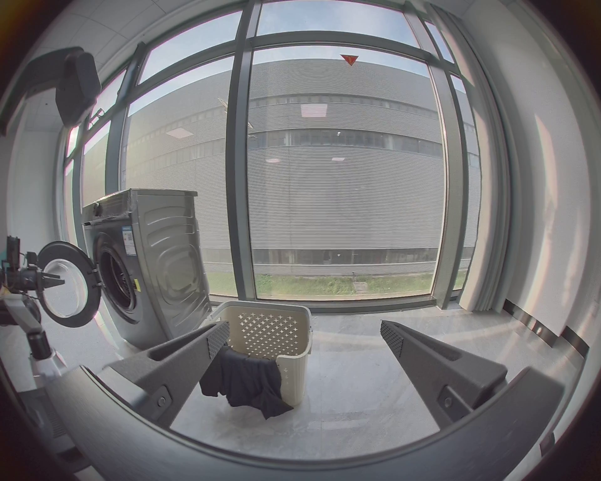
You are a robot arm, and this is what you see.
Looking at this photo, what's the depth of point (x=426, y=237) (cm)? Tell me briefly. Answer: Looks like 101.6 cm.
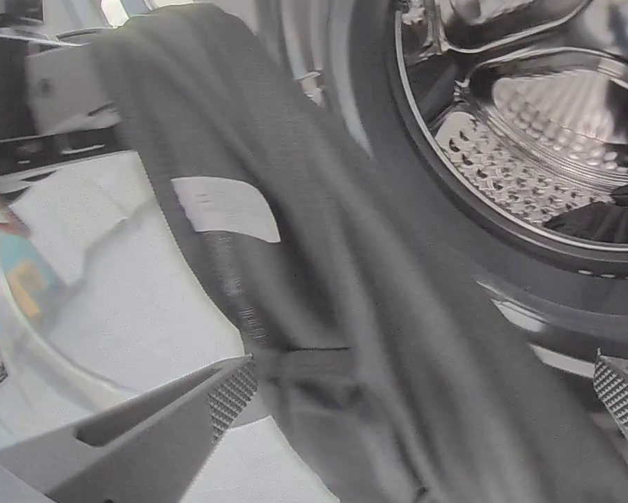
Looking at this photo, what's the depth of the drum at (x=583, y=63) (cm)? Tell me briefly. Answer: Looks like 30.6 cm.
